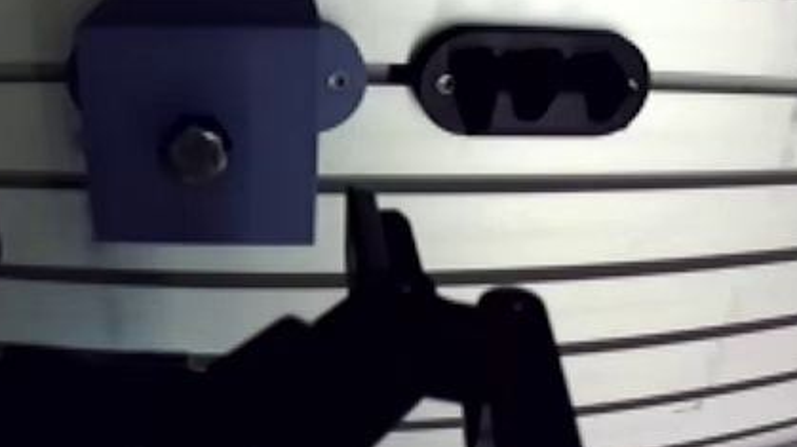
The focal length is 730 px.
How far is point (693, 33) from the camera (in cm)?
28.9
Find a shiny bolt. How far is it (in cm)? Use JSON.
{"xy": [194, 149], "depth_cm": 22.0}
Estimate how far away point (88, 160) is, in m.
0.228
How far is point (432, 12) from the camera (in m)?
0.285
